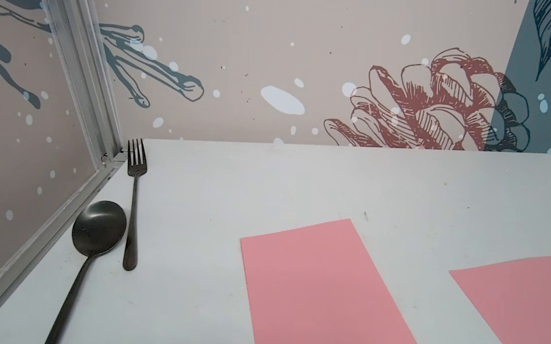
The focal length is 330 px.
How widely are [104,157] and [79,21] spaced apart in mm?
172

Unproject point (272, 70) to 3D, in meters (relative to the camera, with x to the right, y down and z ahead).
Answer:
(-0.007, -0.126, 0.469)

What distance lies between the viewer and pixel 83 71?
43.9 centimetres

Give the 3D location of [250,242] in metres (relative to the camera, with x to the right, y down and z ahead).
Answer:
(-0.024, 0.062, 0.302)

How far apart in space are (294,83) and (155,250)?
289 mm

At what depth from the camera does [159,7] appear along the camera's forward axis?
43.9cm

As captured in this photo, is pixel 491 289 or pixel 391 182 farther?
pixel 391 182

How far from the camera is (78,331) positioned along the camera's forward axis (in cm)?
21.9

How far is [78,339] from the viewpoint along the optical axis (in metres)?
0.214

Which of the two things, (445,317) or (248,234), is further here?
(248,234)

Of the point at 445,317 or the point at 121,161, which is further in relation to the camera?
the point at 121,161

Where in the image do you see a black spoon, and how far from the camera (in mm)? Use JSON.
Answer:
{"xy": [94, 233], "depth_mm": 287}

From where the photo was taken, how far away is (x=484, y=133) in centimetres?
48.7

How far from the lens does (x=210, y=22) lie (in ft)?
1.462

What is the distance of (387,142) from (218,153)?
0.240 meters

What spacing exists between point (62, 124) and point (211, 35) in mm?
227

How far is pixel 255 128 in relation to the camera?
500mm

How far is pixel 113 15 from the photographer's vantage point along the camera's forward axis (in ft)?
1.460
